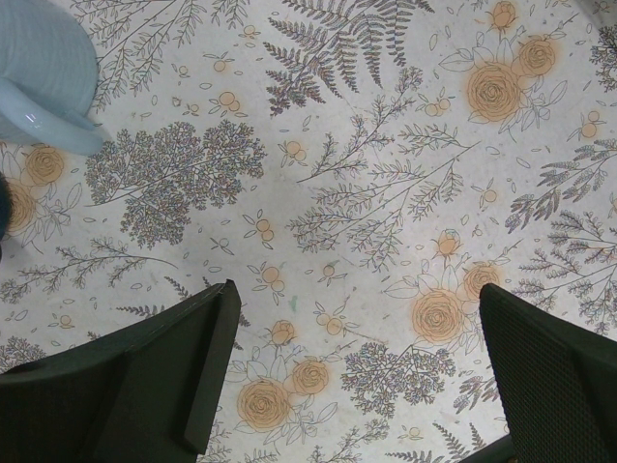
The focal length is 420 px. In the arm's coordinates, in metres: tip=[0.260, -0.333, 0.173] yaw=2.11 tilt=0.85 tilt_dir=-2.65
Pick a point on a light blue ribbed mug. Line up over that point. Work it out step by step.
Light blue ribbed mug: at (23, 54)
Where the gripper would land: (349, 256)
Gap right in the picture: about -0.188 m
Gap up in the picture: about 0.121 m
Picture right, in the arm's axes = (cos(yaw), sin(yaw)) = (cos(2.11), sin(2.11)) = (-0.513, 0.858)
Picture up, in the arm's axes = (-sin(yaw), cos(yaw)) = (-0.858, -0.513)
Move = gap right * picture right + gap up * picture up = -0.188 * (-0.513, 0.858) + 0.121 * (-0.858, -0.513) = (-0.007, -0.223) m
Goal = tip + move = (0.260, -0.333) + (-0.007, -0.223) = (0.253, -0.556) m
Length of the move = sqrt((-0.007)^2 + (-0.223)^2) = 0.223 m
Lined up to begin with (within 0.02 m)? 0.223 >= 0.02, so no
